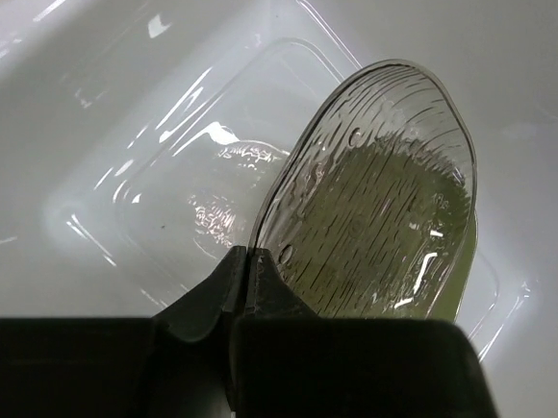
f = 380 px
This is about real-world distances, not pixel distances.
> how far is it the point at (x=101, y=67) to the point at (x=150, y=16)
1.9 inches.
> is the point at (x=212, y=407) more distant from the lens than the point at (x=150, y=1)
(yes/no)
No.
> How far into the scene is the point at (x=190, y=134), counting from the camera?
10.4 inches.
> Estimate the true distance between the point at (x=31, y=163) and the point at (x=190, y=134).
4.1 inches.
> Please determine how far apart the point at (x=212, y=407) and the point at (x=150, y=1) are.
10.4 inches.
> How far is the point at (x=150, y=16) from where the picture was taken?
9.9 inches.
